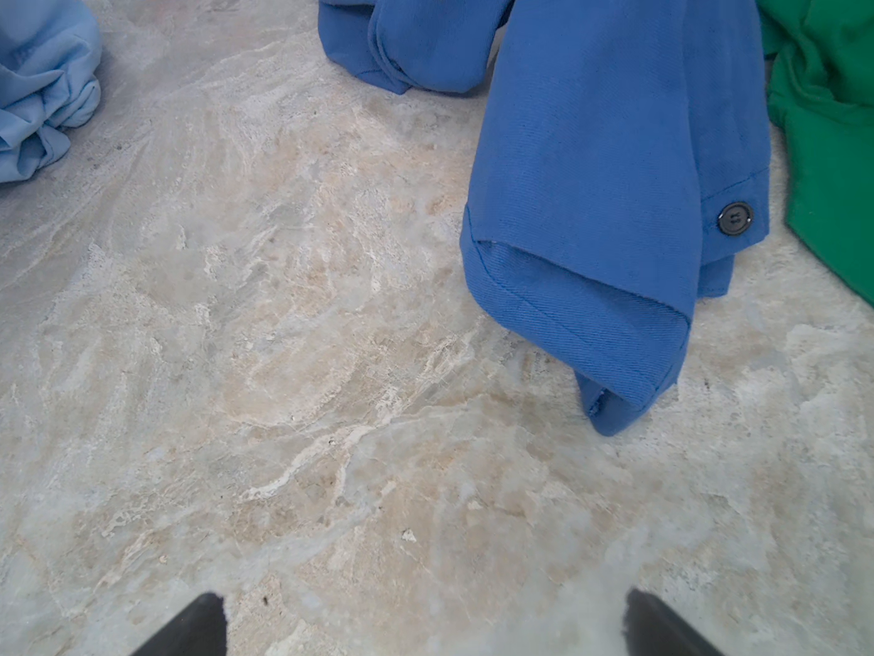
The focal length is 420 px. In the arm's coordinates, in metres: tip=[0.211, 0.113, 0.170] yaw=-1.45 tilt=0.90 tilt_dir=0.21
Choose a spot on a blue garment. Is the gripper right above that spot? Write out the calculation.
Blue garment: at (623, 138)
Spot straight below the gripper: (461, 591)
Offset right in the image ≈ 0.100 m
Offset up in the image ≈ 0.211 m
Image right, in the arm's axes = (cos(yaw), sin(yaw)) = (cos(-1.45), sin(-1.45)) = (0.121, -0.993)
Image up, in the arm's axes = (-sin(yaw), cos(yaw)) = (0.993, 0.121)
Move = offset right * image right + offset up * image up = 0.100 * (0.121, -0.993) + 0.211 * (0.993, 0.121) = (0.222, -0.074) m
Target = tip + move = (0.211, 0.113) + (0.222, -0.074) = (0.433, 0.039) m
Distance to move = sqrt(0.222^2 + (-0.074)^2) = 0.234 m
Lined up (within 0.02 m)? 0.234 >= 0.02, so no
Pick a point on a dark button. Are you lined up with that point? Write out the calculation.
Dark button: at (736, 214)
Spot straight below the gripper: (461, 591)
Offset right in the image ≈ 0.189 m
Offset up in the image ≈ 0.208 m
Image right, in the arm's axes = (cos(yaw), sin(yaw)) = (cos(-1.45), sin(-1.45)) = (0.121, -0.993)
Image up, in the arm's axes = (-sin(yaw), cos(yaw)) = (0.993, 0.121)
Move = offset right * image right + offset up * image up = 0.189 * (0.121, -0.993) + 0.208 * (0.993, 0.121) = (0.229, -0.163) m
Target = tip + move = (0.211, 0.113) + (0.229, -0.163) = (0.440, -0.050) m
Distance to move = sqrt(0.229^2 + (-0.163)^2) = 0.281 m
Lined up (within 0.02 m)? 0.281 >= 0.02, so no
